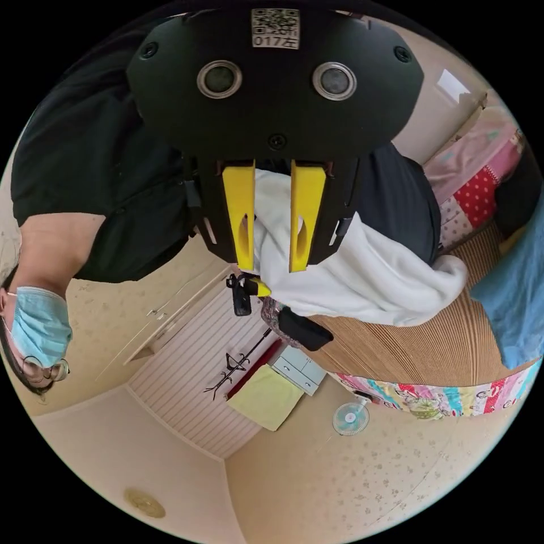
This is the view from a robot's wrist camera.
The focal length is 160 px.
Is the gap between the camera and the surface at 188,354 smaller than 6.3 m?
Yes
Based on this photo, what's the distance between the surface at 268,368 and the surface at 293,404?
1.20 m
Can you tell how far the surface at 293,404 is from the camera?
3.01 m
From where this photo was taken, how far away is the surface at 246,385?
3.07 m
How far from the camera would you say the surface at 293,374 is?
3.23 m
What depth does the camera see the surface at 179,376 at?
3.09 m
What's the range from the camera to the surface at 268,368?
3.35 m
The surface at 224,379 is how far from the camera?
3.21 m
